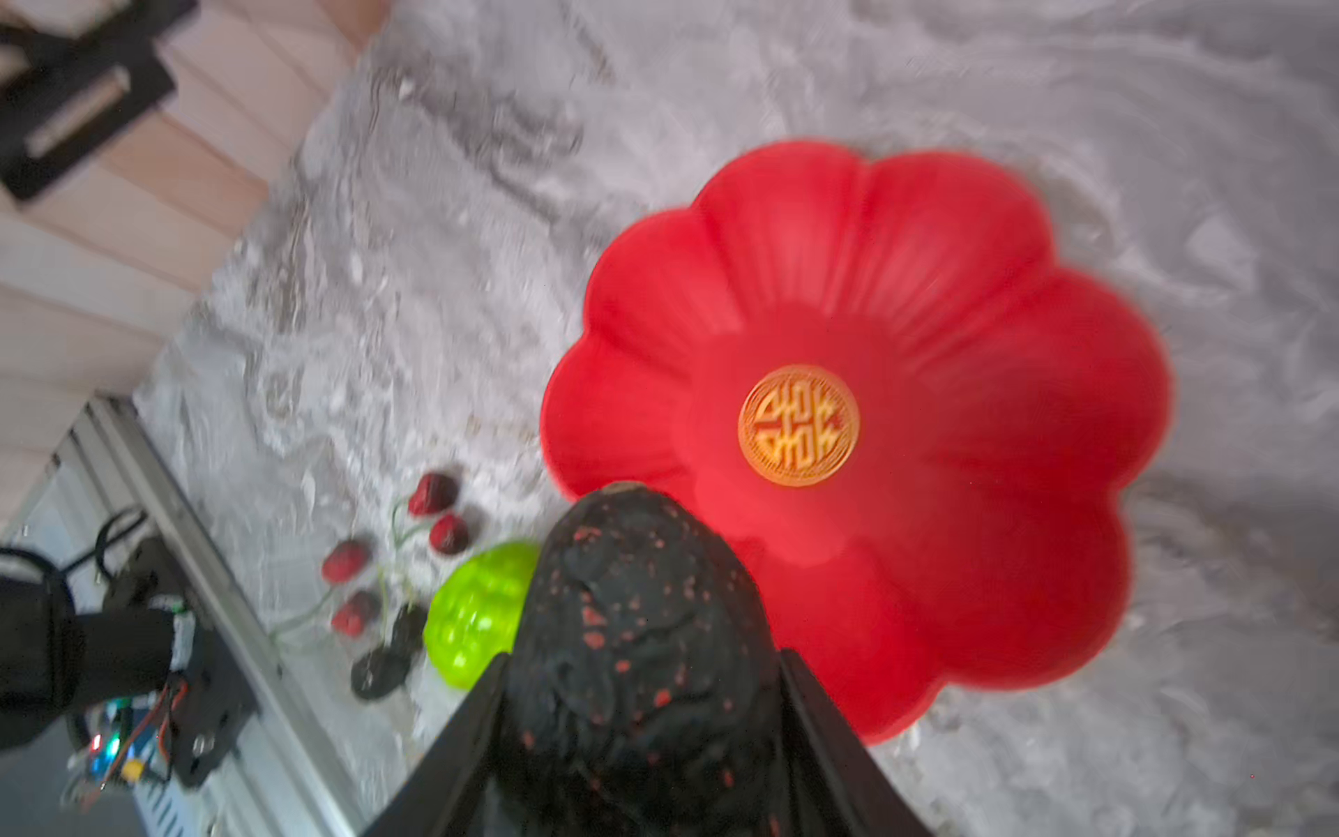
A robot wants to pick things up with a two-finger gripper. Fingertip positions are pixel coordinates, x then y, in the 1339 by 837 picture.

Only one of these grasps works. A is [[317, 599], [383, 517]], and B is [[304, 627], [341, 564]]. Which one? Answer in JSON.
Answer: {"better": "A", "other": "finger_hits_object"}

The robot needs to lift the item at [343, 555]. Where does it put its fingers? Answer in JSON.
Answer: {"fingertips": [[319, 557], [390, 562]]}

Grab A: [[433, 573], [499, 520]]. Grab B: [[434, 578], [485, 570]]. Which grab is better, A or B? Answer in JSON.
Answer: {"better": "A", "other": "slips"}

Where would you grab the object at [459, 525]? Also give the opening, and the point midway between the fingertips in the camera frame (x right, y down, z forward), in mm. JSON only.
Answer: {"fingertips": [[457, 575], [466, 500]], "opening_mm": 44, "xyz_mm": [-113, 77, 302]}

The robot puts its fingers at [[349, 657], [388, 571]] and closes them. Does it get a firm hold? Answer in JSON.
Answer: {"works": true}

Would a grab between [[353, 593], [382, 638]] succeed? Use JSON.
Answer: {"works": true}

